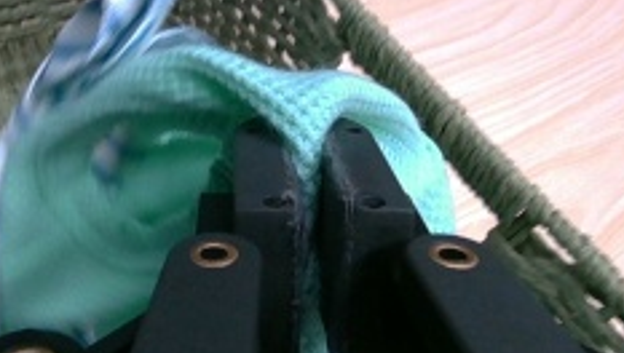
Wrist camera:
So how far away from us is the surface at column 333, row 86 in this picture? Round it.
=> Roughly 11 centimeters from the viewpoint.
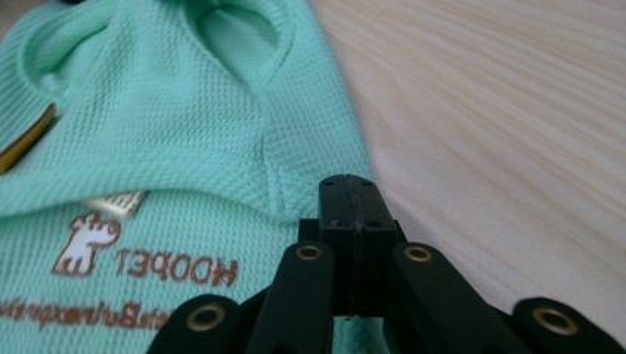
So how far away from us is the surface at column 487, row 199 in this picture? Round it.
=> Roughly 12 centimeters from the viewpoint.
